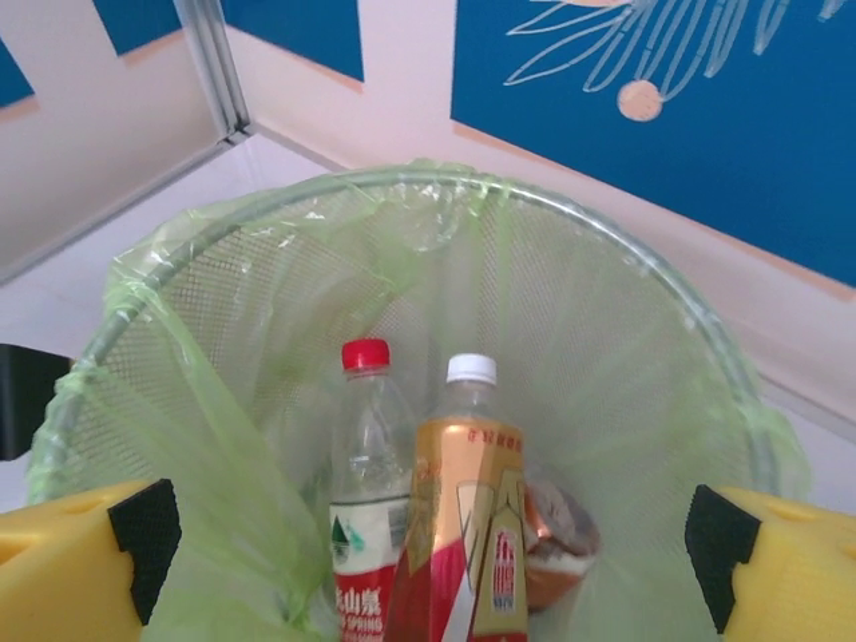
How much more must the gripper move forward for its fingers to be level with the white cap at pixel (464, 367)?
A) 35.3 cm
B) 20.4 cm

B)

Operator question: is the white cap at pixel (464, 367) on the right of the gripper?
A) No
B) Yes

B)

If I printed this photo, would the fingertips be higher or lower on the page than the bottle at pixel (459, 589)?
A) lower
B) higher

B)

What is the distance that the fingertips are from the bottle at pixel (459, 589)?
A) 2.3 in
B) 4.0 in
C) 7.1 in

C)

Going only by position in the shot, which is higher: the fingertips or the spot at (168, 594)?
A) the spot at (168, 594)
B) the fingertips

B)

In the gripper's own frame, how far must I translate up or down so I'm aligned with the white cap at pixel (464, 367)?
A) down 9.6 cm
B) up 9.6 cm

A)

